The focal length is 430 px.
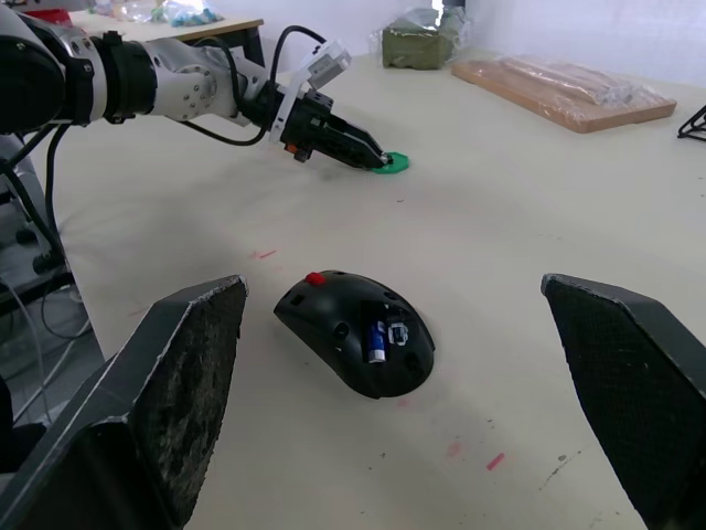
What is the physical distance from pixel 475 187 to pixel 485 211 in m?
0.046

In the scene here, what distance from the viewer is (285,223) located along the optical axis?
0.379m

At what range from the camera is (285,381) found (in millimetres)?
246

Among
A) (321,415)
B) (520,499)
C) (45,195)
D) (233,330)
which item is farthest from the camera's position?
(45,195)

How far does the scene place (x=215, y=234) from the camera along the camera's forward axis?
374mm

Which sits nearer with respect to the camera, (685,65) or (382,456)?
(382,456)

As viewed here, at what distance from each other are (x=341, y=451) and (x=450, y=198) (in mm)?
258

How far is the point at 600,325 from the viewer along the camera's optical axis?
0.080 meters

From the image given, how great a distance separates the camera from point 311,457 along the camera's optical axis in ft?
0.683

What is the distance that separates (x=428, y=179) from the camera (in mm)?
429

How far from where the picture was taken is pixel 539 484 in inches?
7.47

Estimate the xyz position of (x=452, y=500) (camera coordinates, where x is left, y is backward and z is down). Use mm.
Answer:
(-45, -187, 105)

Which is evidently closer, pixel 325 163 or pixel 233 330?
pixel 233 330

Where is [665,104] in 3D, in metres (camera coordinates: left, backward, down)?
(-0.381, -0.513, -0.190)

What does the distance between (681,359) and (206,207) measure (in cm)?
40.2

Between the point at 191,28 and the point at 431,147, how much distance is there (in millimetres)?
1293

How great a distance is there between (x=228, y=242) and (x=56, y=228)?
0.594ft

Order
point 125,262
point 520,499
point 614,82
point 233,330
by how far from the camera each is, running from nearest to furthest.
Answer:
1. point 233,330
2. point 520,499
3. point 125,262
4. point 614,82

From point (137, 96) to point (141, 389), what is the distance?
1.169ft

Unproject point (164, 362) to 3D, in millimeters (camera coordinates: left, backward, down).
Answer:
(27, -63, 15)

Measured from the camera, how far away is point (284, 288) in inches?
12.22

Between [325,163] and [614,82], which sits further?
[614,82]

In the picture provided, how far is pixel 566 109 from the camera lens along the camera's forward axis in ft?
1.725
